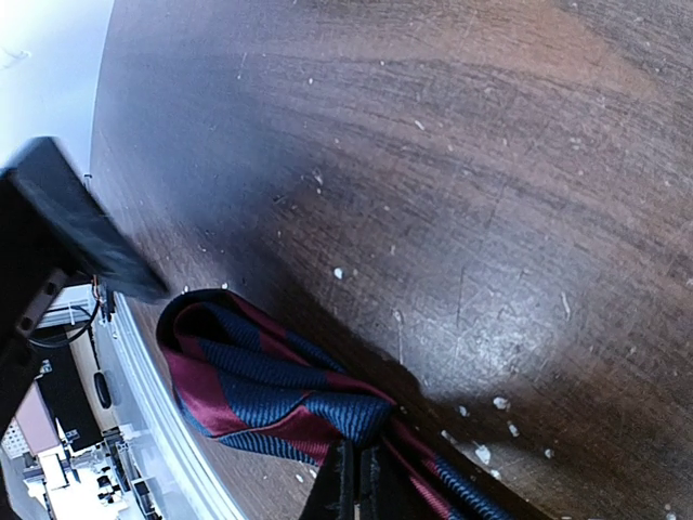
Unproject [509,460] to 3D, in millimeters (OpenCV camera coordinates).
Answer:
(37, 47, 71)

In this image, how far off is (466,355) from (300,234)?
61 mm

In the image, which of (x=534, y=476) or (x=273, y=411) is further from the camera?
(x=273, y=411)

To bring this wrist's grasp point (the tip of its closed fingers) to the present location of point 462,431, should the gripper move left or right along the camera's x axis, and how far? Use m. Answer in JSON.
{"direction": "right", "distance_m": 0.025}

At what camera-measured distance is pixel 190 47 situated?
163 mm

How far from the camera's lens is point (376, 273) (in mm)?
93

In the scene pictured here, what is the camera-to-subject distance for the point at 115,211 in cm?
32.6

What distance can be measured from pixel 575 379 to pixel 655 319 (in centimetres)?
2.0

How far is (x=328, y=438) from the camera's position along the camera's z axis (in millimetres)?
90

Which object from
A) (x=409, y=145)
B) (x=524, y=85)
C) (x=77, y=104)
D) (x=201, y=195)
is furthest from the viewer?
(x=77, y=104)

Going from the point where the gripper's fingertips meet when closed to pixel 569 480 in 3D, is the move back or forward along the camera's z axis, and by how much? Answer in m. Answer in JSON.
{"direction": "back", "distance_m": 0.032}

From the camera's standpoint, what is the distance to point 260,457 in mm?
157

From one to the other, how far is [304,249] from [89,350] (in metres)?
0.85

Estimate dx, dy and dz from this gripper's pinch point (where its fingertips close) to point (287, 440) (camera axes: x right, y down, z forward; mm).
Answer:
(-20, -4, 0)

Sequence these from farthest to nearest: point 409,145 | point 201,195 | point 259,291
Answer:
1. point 201,195
2. point 259,291
3. point 409,145

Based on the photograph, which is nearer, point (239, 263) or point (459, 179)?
point (459, 179)

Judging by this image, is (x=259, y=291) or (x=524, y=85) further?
(x=259, y=291)

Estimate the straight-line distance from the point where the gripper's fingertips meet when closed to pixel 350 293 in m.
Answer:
0.05

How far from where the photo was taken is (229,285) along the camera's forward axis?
0.15 meters

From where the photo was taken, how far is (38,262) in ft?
0.38

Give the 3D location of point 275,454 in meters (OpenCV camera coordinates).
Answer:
(-0.023, 0.058, 0.096)

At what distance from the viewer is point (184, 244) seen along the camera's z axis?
18.2 centimetres

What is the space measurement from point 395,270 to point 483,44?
0.183 ft

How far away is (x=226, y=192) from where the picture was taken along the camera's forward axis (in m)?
0.14

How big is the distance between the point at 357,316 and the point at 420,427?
0.03 metres

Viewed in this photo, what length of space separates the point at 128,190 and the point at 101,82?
0.29m

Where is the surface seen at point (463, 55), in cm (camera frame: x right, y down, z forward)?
(2.4, -4.3, 6.8)
